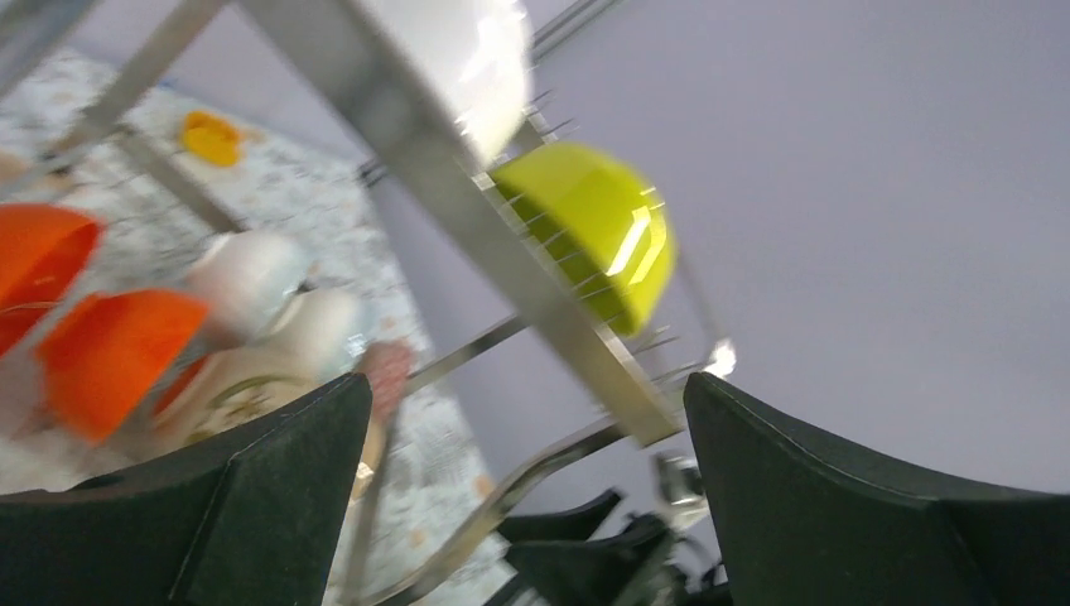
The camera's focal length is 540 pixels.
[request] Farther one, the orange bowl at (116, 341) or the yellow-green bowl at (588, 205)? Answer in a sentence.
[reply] From the camera's viewpoint, the farther of the orange bowl at (116, 341) and the yellow-green bowl at (588, 205) is the orange bowl.
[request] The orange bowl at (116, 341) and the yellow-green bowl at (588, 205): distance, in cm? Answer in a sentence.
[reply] The vector from the orange bowl at (116, 341) to the yellow-green bowl at (588, 205) has a length of 29.1 centimetres.
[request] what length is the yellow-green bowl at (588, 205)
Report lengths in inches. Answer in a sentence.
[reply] The estimated length of the yellow-green bowl at (588, 205) is 3.5 inches.
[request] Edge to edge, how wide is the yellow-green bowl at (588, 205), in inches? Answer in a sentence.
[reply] Width-wise, the yellow-green bowl at (588, 205) comes in at 2.2 inches.
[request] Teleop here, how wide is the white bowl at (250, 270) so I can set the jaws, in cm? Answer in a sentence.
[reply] A gripper closing on the white bowl at (250, 270) needs an opening of about 9.4 centimetres.
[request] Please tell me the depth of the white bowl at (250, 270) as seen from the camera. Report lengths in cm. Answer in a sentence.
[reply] Along the camera's viewing axis, the white bowl at (250, 270) is 42.9 centimetres out.
